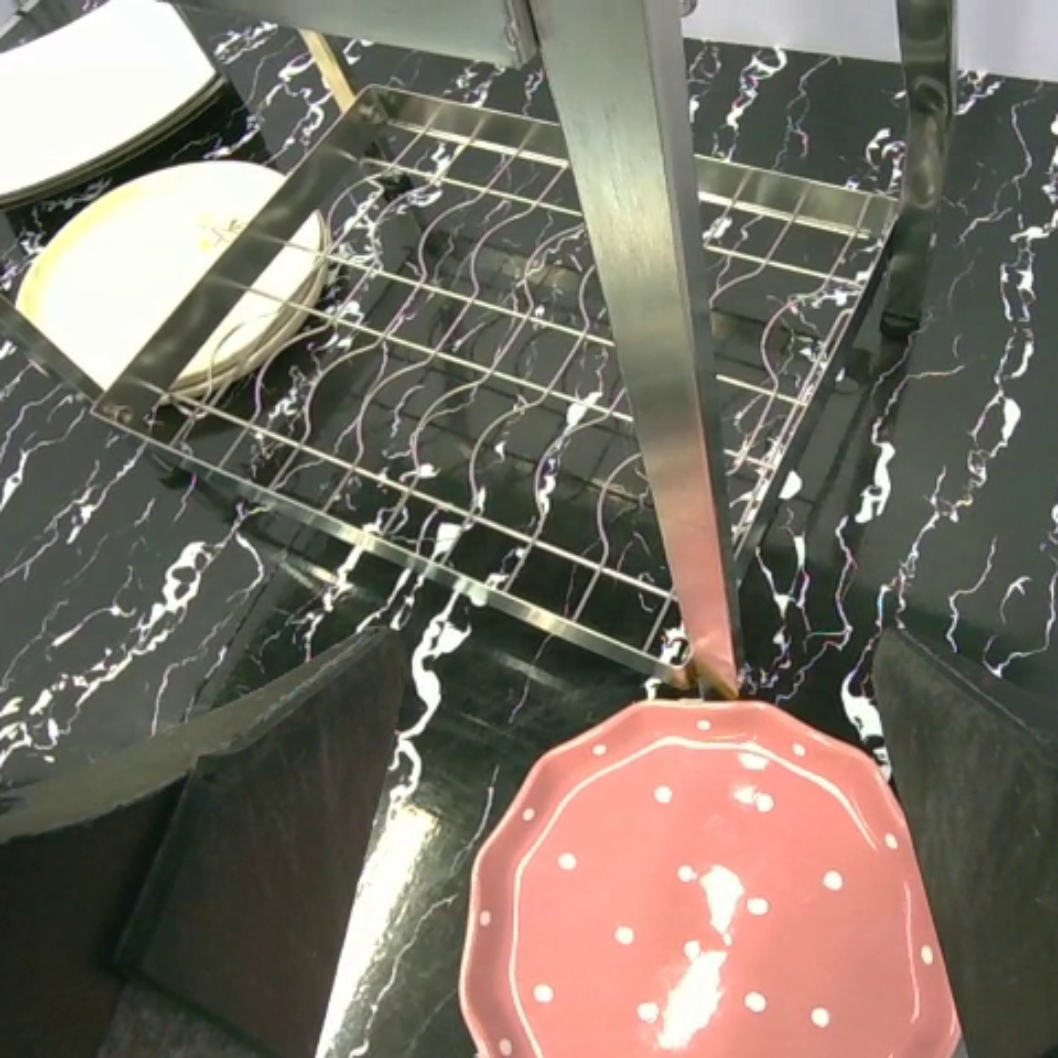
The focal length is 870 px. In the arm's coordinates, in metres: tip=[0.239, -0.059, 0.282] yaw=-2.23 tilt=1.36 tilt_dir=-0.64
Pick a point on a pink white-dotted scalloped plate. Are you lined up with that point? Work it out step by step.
Pink white-dotted scalloped plate: at (697, 880)
Where the gripper would land if it went straight down: (704, 856)
Offset right in the image: about -0.003 m
Offset up in the image: about -0.009 m
Image right, in the arm's axes = (cos(yaw), sin(yaw)) = (cos(-2.23), sin(-2.23)) = (-0.612, -0.790)
Image up, in the arm's axes = (-sin(yaw), cos(yaw)) = (0.790, -0.612)
Move = offset right * image right + offset up * image up = -0.003 * (-0.612, -0.790) + (-0.009) * (0.790, -0.612) = (-0.005, 0.008) m
New position = tip + move = (0.239, -0.059) + (-0.005, 0.008) = (0.234, -0.051) m
Distance to move = sqrt((-0.005)^2 + 0.008^2) = 0.009 m
Lined up (within 0.02 m)? 0.009 < 0.02, so yes
